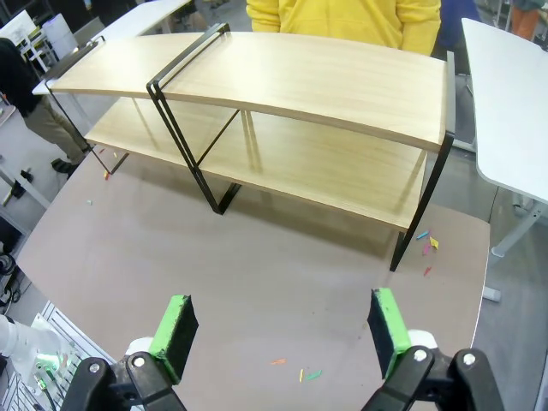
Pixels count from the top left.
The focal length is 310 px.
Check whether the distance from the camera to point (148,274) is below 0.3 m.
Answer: no
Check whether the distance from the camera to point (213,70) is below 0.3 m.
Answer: no
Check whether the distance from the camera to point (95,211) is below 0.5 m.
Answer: no
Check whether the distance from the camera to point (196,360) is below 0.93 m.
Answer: yes
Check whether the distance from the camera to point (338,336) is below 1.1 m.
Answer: yes
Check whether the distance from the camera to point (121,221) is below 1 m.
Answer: yes
